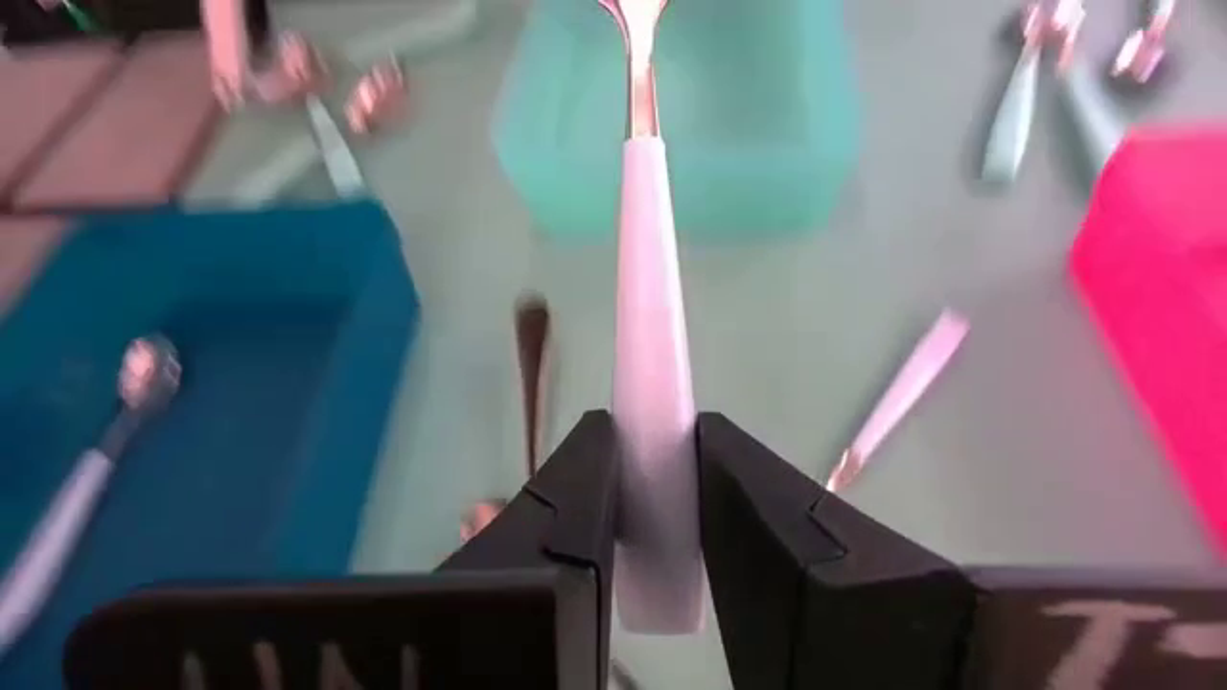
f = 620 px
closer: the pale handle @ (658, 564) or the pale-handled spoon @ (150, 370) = the pale handle
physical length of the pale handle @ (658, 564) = 86 mm
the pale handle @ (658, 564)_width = 13 mm
